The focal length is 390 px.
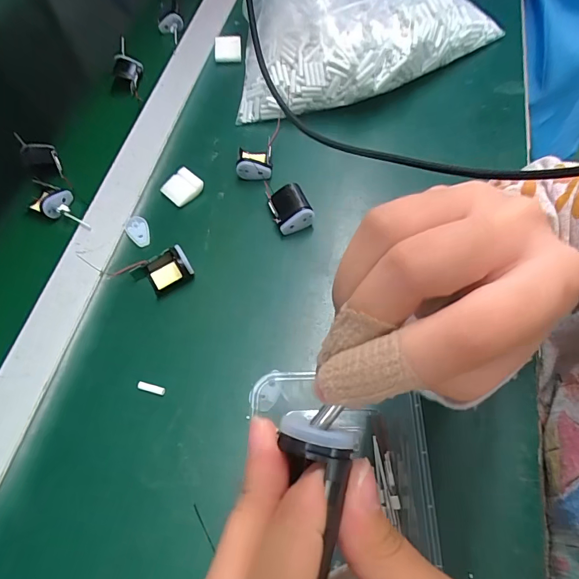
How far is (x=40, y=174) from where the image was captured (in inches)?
17.67

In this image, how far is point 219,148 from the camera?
0.454m

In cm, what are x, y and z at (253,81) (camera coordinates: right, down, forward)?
(-4.1, -23.4, 46.2)

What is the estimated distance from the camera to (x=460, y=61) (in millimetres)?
498

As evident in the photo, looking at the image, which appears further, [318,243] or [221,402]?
[318,243]

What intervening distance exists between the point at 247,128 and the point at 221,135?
0.104 ft

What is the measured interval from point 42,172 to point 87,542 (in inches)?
14.89

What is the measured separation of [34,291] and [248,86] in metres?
0.333

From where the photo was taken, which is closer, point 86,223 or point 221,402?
point 221,402

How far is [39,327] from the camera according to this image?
358mm

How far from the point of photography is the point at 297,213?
1.236 ft

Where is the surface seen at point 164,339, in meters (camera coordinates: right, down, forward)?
(-0.111, 0.045, 0.348)

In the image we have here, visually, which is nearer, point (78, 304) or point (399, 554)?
point (399, 554)

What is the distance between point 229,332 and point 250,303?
0.032 metres

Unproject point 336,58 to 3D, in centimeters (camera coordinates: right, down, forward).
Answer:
(5.0, -24.2, 42.9)

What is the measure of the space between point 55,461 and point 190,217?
24.8cm

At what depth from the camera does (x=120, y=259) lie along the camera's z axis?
1.286 feet

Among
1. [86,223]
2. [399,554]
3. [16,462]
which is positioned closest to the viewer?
[399,554]

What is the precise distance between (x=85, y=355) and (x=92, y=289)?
0.068 metres

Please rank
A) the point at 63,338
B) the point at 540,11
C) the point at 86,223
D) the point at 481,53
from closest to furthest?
the point at 63,338, the point at 86,223, the point at 481,53, the point at 540,11

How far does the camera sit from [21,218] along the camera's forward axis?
44.0cm

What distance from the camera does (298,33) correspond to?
439 mm

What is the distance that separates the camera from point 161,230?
403mm
